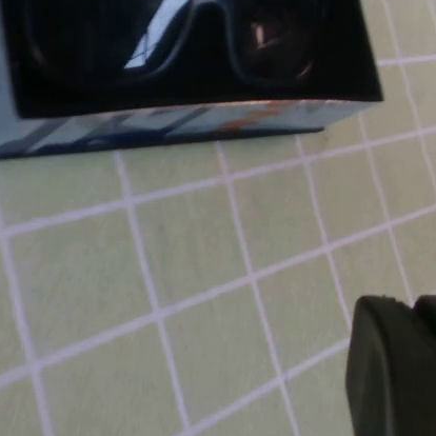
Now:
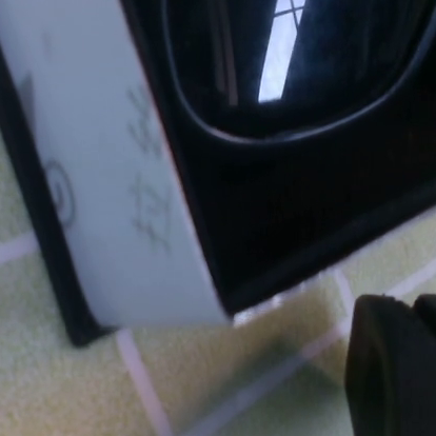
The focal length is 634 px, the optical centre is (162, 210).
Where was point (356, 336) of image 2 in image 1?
on the gripper
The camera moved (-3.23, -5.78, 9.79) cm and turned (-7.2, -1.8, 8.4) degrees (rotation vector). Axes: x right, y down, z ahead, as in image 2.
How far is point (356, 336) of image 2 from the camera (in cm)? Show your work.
Same point in image 1: it moves with the camera, so can't triangulate
Depth ≈ 11.2 cm
